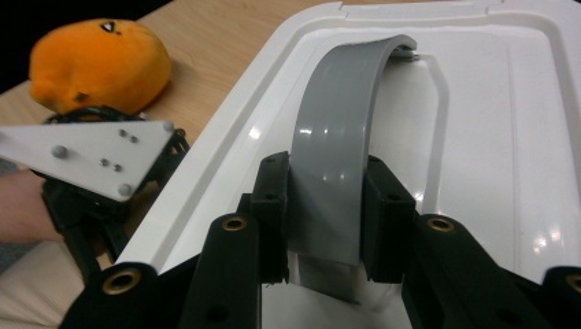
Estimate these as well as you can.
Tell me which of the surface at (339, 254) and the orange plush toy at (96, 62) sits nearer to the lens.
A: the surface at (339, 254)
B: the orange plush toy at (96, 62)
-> A
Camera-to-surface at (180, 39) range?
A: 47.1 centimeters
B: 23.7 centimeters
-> A
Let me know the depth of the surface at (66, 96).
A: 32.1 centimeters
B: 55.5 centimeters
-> A
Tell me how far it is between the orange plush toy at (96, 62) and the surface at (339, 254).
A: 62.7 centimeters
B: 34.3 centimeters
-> B
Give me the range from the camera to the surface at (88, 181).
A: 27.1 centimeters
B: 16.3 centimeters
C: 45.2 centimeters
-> B
